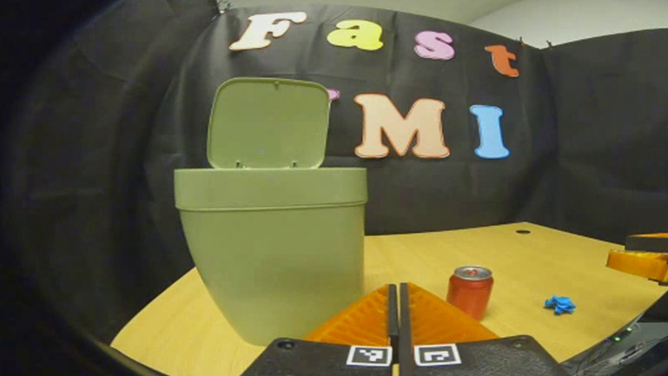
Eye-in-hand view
The camera is separated from the red pop can at (470, 290) by 27.9cm.
From where the picture was taken, the blue crumpled paper at (559, 304) is about 25.6cm away.
Of the green bin at (273, 256) and the spot at pixel (428, 275), the one in front from the camera's view is the green bin at (273, 256).
Seen from the camera, the spot at pixel (316, 316) lies at a depth of 26.6cm.
Of the spot at pixel (309, 36) and the spot at pixel (426, 330), nearest the camera position is the spot at pixel (426, 330).
The image puts the spot at pixel (455, 204) at a depth of 88.1cm.
Seen from the camera, the spot at pixel (262, 53) lies at a depth of 87.0cm.
The distance separating the red pop can at (470, 290) and the blue crumpled paper at (559, 304) is roughly 18.5cm.
